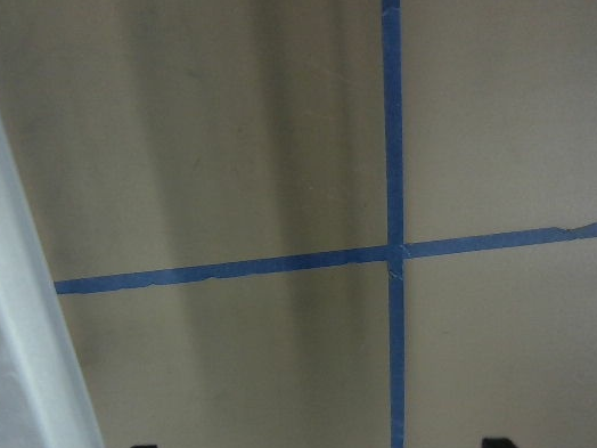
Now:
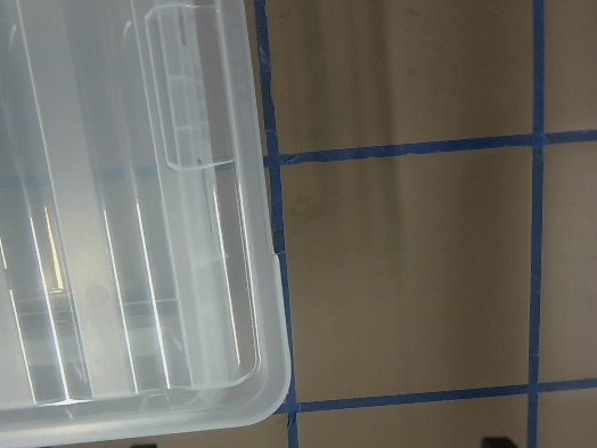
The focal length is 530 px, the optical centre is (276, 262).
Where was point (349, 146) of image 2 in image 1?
[119, 271]
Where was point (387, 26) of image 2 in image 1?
[155, 97]
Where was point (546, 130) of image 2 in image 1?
[407, 240]
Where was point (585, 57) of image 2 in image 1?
[464, 136]
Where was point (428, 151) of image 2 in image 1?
[238, 273]
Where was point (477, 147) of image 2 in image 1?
[309, 266]
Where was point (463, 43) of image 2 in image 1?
[277, 121]
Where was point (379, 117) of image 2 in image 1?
[160, 231]
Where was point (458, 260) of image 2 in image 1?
[292, 406]
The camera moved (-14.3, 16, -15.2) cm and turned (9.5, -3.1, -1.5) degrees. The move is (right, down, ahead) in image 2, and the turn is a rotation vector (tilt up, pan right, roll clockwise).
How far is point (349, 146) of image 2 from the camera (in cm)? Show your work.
In image 1: (119, 271)
Lens distortion: small
With the camera's turn undone = (119, 271) rotated by (-9.5, 3.1, 1.5) degrees = (146, 355)
Parallax in y = 355 - 146 = 209 px
Pixels from centre = 355 - 262 = 93 px
Depth = (focal length * move down - pixels from centre * move ahead) / parallax = (530 * 16 - 93 * (-15.2)) / 209 = (8480 - (-1413.6)) / 209 = 9893.6 / 209 = 47.3 cm
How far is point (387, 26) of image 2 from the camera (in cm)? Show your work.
In image 1: (155, 97)
Lens distortion: small
With the camera's turn undone = (155, 97) rotated by (-9.5, 3.1, 1.5) degrees = (192, 188)
Parallax in x = 192 - 387 = -195 px
Pixels from centre = 192 - 276 = -84 px
Depth = (focal length * move right - pixels from centre * move ahead) / parallax = (530 * (-14.3) - (-84) * (-15.2)) / (-195) = (-7579 - 1276.8) / (-195) = -8855.8 / (-195) = 45.4 cm
